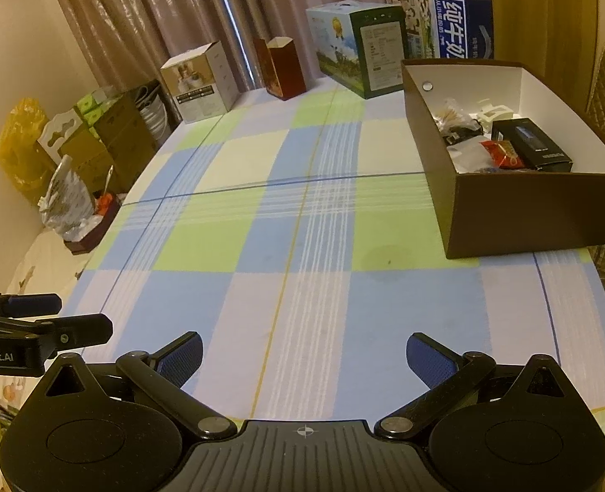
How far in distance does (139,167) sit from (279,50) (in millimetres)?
1006

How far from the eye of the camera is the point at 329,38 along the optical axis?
61.3cm

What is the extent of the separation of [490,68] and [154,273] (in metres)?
0.66

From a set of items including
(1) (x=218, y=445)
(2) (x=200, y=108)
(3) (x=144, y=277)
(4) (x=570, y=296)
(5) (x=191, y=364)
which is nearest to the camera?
(1) (x=218, y=445)

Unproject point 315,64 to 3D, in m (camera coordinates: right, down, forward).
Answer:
(0.067, -0.937, 1.419)

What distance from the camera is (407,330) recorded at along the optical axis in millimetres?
281

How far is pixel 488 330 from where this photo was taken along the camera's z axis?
0.838 ft

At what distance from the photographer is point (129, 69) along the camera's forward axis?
4.899 ft

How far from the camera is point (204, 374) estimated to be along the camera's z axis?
299 millimetres

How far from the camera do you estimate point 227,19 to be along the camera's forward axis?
1.23m

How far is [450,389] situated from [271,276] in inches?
12.18

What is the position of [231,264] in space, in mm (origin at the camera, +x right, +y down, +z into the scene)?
(-91, 24, 397)

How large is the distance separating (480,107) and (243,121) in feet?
1.68

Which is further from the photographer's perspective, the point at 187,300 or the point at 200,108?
the point at 200,108

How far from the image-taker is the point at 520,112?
458 millimetres

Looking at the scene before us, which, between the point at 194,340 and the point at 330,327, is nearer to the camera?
the point at 194,340

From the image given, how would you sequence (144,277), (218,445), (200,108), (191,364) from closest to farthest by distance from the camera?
(218,445) < (191,364) < (144,277) < (200,108)

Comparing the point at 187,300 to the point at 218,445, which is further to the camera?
the point at 187,300

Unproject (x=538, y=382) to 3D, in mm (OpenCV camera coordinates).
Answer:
(67, 38, 64)

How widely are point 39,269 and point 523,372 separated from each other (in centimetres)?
164.9

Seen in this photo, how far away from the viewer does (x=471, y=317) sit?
26.9 cm

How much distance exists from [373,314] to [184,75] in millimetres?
707

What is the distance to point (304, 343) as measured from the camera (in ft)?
0.98
